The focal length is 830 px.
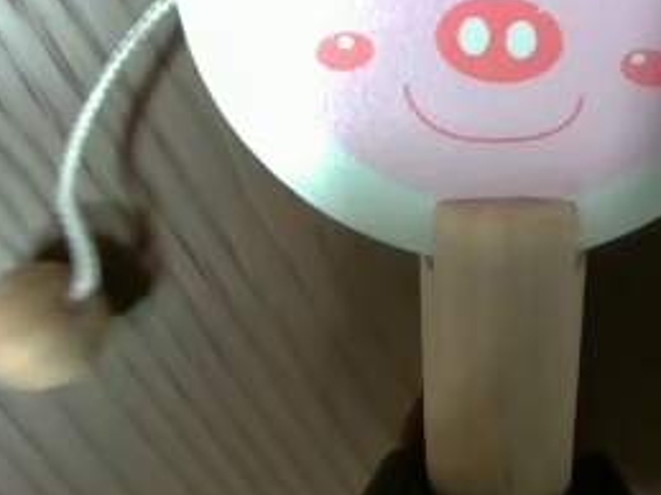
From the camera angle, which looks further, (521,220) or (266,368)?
(266,368)

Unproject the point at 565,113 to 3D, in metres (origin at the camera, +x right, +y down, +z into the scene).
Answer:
(0.019, -0.011, 0.066)

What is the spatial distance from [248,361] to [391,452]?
0.063 feet

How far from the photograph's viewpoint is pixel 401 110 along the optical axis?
0.225 ft

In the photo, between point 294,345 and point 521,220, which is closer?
point 521,220

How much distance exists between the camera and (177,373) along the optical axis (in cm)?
9.9

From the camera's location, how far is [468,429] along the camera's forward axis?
7.8 cm

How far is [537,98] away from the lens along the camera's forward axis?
66 mm

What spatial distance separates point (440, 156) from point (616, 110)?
0.015m

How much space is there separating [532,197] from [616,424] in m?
0.042

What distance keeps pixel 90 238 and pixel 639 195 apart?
55 millimetres

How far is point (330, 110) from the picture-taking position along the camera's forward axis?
70 mm

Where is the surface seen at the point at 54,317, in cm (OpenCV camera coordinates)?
(-2.7, 0.7, 8.9)

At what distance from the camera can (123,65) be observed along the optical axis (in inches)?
3.27

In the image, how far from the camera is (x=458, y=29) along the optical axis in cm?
6.4

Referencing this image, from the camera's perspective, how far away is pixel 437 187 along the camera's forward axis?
2.81 inches

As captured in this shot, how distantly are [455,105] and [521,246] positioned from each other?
14 mm

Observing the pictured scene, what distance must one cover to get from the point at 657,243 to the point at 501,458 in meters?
0.030

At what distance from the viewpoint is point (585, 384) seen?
3.75 inches

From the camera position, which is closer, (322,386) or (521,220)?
(521,220)

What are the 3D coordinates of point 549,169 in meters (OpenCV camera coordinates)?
(0.019, -0.007, 0.069)
